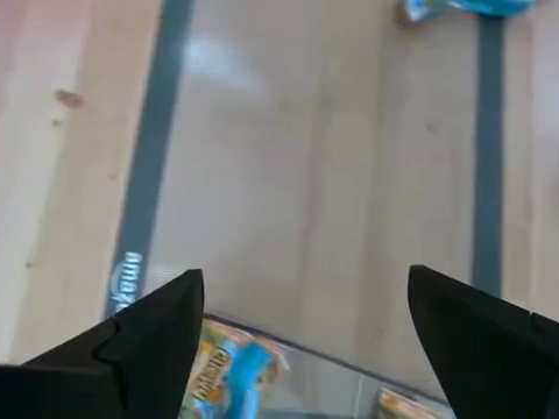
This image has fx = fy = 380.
(1) For this image, determine the depth of pixel column 274, row 220.
Solution: about 283 millimeters
(2) Checking: how far is pixel column 304, row 119 from my camera right now?
Solution: about 300 millimeters
(3) How much distance lies between pixel column 422, row 222 and pixel column 304, row 119, point to point?
Solution: about 123 millimeters
